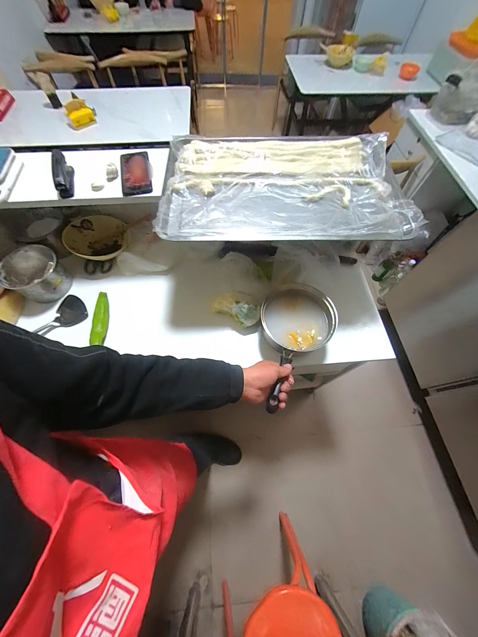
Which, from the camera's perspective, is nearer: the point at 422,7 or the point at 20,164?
the point at 20,164

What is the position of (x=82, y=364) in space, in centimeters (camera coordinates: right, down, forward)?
(-19.3, 5.6, 29.2)

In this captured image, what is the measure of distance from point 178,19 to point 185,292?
6.377ft

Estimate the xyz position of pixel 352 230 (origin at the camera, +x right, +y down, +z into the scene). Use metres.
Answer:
(0.256, -0.199, 0.531)

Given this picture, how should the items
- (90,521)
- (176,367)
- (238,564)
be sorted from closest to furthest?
(90,521), (176,367), (238,564)

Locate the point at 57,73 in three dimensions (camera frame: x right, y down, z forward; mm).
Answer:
(-1185, -1605, 1543)

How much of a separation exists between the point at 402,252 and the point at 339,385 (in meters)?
0.864

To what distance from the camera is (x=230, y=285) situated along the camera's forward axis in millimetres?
733

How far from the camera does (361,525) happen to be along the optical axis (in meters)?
1.107

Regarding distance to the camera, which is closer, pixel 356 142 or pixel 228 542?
pixel 356 142

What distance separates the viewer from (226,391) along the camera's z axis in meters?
0.429

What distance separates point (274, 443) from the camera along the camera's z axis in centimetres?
120.9

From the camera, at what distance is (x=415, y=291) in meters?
1.643

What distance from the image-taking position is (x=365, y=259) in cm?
159.7

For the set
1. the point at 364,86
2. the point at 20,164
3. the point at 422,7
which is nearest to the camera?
the point at 20,164

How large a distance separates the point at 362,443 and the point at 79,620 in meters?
1.251

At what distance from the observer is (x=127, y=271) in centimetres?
76.7

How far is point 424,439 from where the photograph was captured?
3.830 feet

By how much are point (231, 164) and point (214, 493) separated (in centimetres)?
133.9

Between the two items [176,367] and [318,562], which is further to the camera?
[318,562]

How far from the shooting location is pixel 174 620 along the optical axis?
88.7cm

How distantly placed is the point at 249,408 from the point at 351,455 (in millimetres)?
535

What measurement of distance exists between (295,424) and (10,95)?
7.147 ft
